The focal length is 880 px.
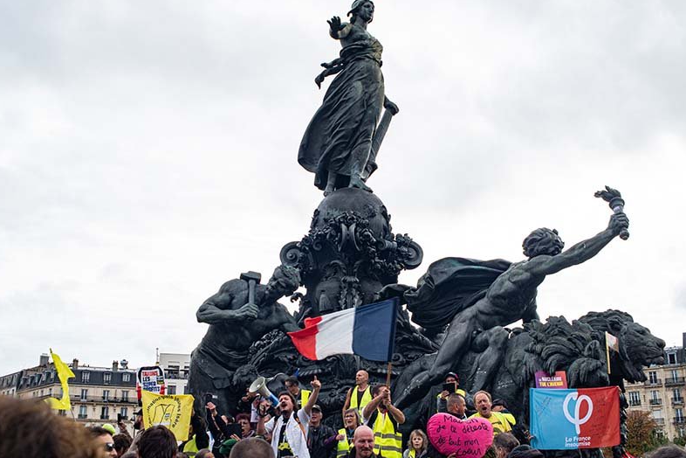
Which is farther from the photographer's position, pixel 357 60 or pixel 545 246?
pixel 357 60

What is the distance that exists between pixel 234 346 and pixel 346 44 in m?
6.30

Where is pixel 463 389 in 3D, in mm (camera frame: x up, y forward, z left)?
(-2275, 12448, -1717)

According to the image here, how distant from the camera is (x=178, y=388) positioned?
224 feet

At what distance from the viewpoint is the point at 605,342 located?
11292 millimetres

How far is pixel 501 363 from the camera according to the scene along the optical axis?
40.3 feet

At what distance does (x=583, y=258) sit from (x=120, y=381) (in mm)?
72807

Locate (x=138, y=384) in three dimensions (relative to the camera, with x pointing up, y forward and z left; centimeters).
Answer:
(-217, 1234, 287)

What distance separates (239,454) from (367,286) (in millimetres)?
11312

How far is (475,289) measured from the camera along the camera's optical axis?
1439 cm

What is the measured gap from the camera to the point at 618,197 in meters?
12.4

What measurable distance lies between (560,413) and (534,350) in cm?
193

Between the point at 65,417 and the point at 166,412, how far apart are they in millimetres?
8692

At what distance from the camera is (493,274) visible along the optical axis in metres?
14.4

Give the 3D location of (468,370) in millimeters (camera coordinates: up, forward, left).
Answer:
(-2045, 12712, -1817)

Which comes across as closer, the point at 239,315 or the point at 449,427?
the point at 449,427

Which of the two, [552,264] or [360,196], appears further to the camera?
[360,196]

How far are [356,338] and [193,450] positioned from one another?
2433mm

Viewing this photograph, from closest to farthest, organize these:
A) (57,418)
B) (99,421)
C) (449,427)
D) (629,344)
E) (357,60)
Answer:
(57,418) → (449,427) → (629,344) → (357,60) → (99,421)

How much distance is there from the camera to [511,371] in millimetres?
12049

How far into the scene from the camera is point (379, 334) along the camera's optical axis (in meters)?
10.9

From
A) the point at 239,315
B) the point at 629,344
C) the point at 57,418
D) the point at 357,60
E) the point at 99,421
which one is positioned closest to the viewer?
the point at 57,418

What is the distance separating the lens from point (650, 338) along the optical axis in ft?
37.8
